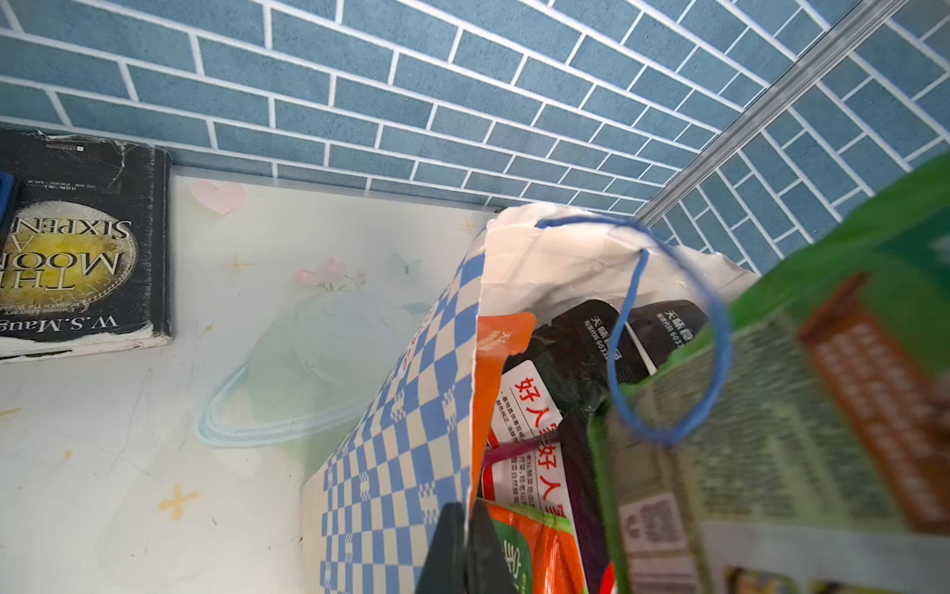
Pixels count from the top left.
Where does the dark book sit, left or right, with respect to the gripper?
left

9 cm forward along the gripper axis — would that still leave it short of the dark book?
yes

